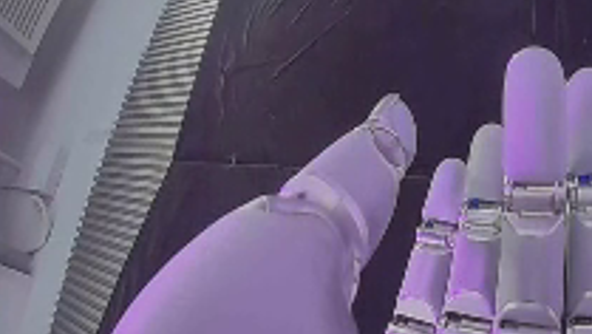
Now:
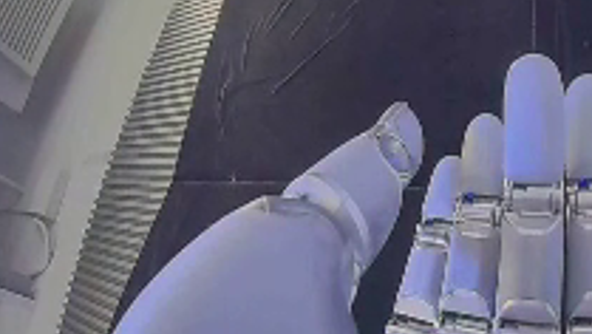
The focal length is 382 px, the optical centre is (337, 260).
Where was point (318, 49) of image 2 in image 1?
[320, 34]
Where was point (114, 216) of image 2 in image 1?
[112, 194]
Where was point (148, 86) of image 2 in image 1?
[149, 65]
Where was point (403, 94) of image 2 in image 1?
[398, 85]
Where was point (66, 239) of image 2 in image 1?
[64, 216]
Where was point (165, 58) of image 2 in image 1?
[166, 37]
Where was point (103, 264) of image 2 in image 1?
[101, 242]
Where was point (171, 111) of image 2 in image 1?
[171, 91]
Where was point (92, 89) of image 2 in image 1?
[92, 66]
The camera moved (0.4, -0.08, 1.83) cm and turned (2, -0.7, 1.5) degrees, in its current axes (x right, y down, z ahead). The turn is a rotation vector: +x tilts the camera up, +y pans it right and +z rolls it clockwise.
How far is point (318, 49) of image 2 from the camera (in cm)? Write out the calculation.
Match in image 1: (320, 34)
Lens distortion: too large to triangulate
Depth ~ 100.0 cm
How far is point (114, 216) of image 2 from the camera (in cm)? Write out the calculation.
Match in image 1: (112, 194)
Lens distortion: too large to triangulate
Depth ~ 127.0 cm
